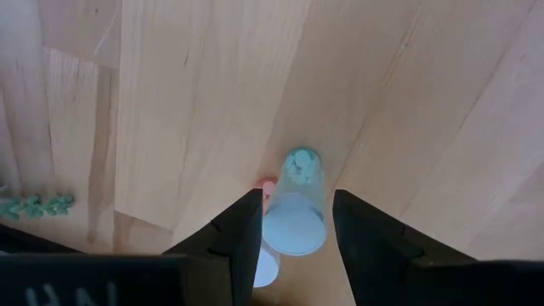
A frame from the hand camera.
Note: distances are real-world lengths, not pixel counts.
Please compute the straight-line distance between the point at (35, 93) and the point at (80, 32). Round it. 6 cm.
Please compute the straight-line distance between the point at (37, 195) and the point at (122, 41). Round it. 15 cm.
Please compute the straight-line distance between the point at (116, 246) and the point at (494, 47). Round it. 28 cm.
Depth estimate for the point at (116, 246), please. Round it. 22 cm.
